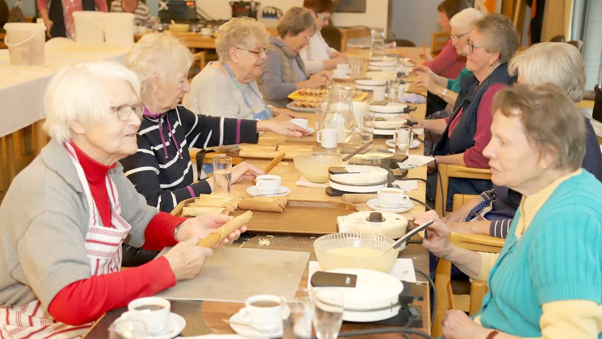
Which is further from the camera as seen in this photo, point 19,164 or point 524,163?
point 19,164

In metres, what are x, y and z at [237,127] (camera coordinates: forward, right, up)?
(2.99, -0.29, 0.20)

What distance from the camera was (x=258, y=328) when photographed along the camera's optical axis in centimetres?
126

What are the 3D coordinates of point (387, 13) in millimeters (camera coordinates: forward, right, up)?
(9328, 1258, 2260)

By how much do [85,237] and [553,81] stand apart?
1.69m

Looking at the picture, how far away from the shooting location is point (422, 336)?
1.28 m

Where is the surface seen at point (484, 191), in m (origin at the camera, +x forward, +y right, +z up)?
(3.12, 0.89, -0.11)

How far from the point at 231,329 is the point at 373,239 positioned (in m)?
0.46

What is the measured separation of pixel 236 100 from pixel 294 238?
66.8 inches

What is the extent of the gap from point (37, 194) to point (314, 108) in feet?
7.96

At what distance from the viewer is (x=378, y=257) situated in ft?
4.89

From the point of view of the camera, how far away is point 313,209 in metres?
2.07

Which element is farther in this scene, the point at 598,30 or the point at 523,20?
the point at 523,20

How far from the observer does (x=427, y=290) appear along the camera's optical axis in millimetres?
1479

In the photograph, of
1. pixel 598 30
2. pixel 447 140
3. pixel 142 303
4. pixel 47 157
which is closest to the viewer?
pixel 142 303

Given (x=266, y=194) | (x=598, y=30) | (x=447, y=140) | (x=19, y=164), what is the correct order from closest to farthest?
(x=266, y=194) → (x=447, y=140) → (x=19, y=164) → (x=598, y=30)

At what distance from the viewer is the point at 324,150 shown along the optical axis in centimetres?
281

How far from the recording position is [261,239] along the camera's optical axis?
182 centimetres

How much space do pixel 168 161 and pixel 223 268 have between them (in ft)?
3.17

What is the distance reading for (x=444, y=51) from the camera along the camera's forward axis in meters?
5.47

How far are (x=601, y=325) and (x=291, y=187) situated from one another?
121cm

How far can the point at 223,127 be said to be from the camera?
299 centimetres

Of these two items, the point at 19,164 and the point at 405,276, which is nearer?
the point at 405,276
